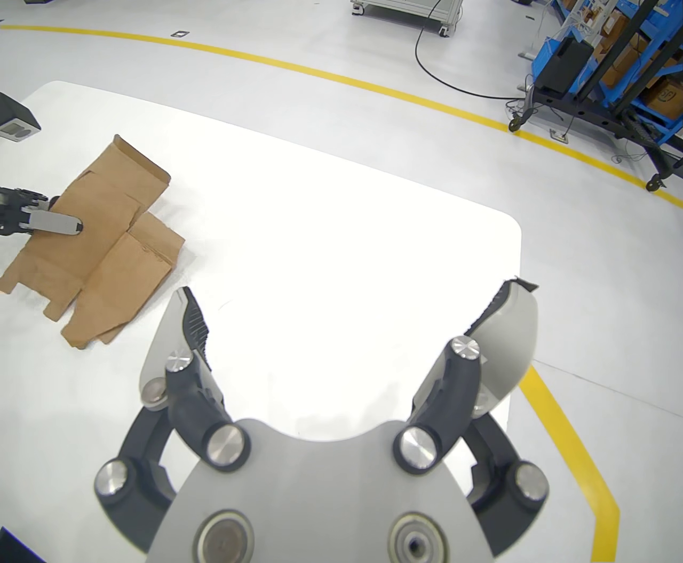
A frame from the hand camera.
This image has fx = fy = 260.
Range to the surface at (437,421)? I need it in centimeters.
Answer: 6.3 centimetres
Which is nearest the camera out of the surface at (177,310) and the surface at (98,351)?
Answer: the surface at (177,310)
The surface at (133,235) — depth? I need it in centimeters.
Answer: 30.5 centimetres
